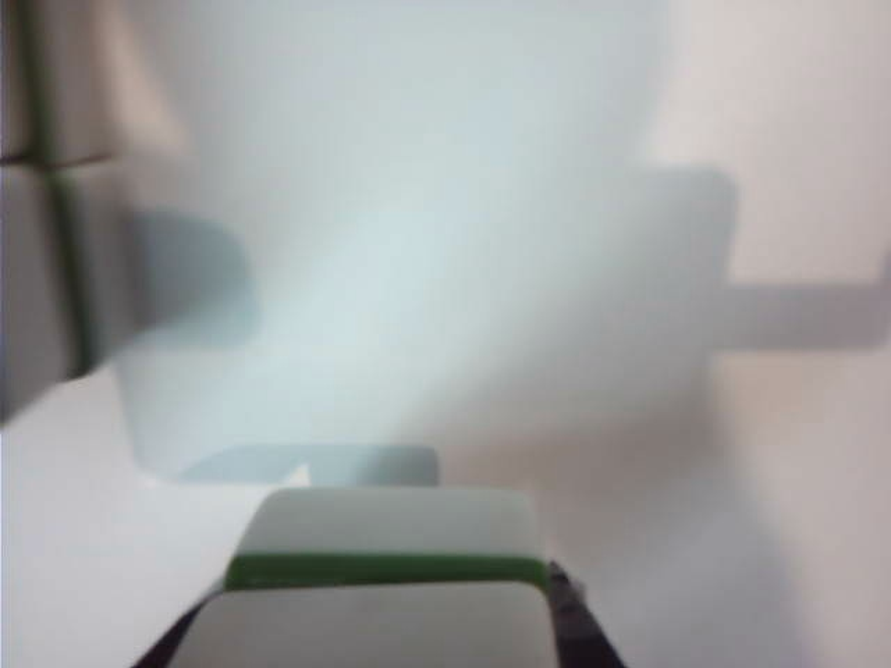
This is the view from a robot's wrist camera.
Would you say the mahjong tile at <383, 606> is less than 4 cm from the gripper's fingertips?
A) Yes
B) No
A)

